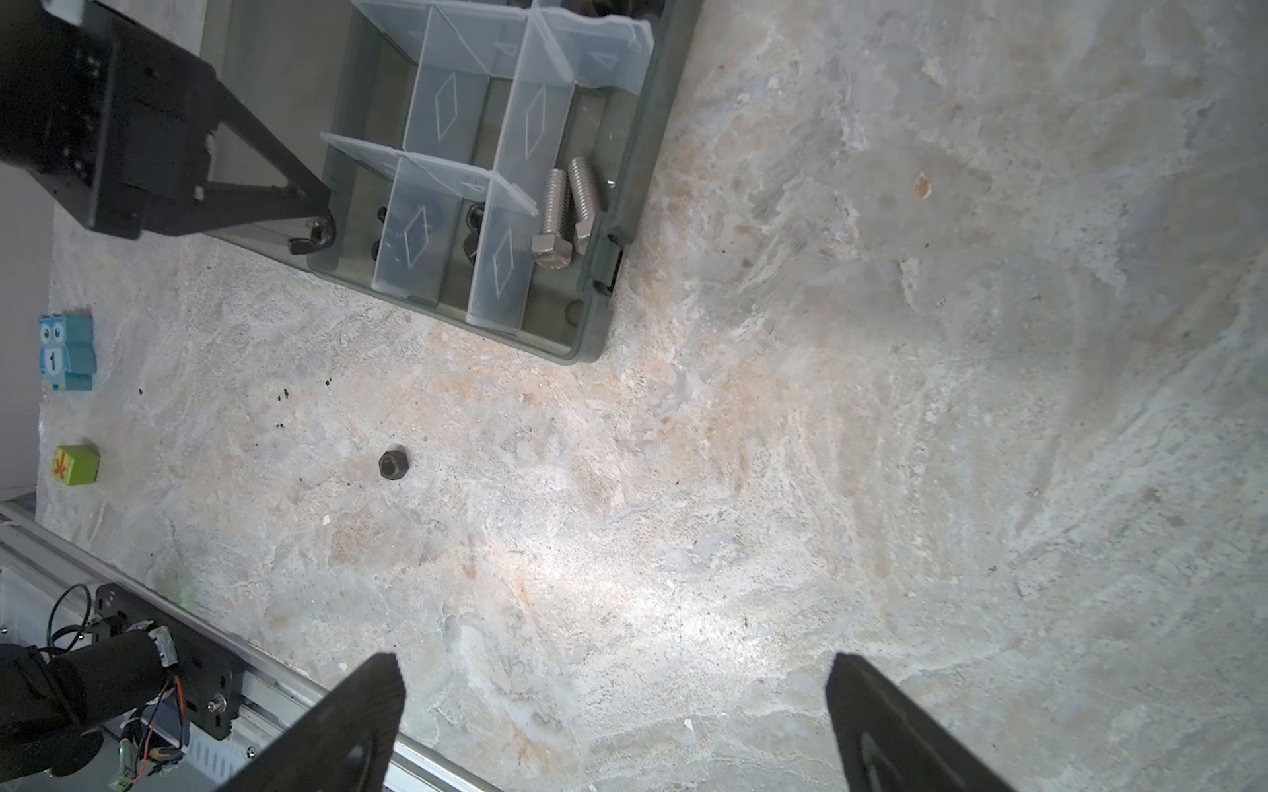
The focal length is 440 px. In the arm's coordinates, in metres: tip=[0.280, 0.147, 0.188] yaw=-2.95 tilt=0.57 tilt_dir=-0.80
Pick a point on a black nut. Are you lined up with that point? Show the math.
Black nut: at (393, 463)
Going straight down, the gripper lands at: (705, 516)
Gap right in the picture ≈ -0.225 m
Gap up in the picture ≈ 0.024 m
Picture right, in the arm's axes = (cos(yaw), sin(yaw)) = (cos(-2.95), sin(-2.95)) = (-0.982, -0.190)
Picture up, in the arm's axes = (-sin(yaw), cos(yaw)) = (0.190, -0.982)
Move = gap right × picture right + gap up × picture up = -0.225 × (-0.982, -0.190) + 0.024 × (0.190, -0.982) = (0.226, 0.019) m
New position = tip + move = (0.280, 0.147) + (0.226, 0.019) = (0.506, 0.166) m
Length of the move = √(0.226² + 0.019²) = 0.227 m
Lined up (within 0.02 m)? 0.227 ≥ 0.02, so no
